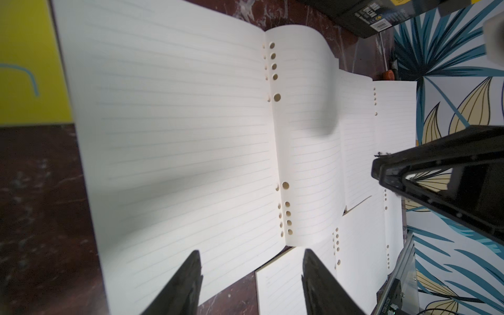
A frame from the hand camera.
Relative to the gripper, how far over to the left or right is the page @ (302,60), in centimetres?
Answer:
right 5.2
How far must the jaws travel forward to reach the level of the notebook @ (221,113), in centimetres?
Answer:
8.5
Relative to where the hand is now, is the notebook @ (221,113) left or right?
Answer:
left
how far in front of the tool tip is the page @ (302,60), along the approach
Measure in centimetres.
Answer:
14.0
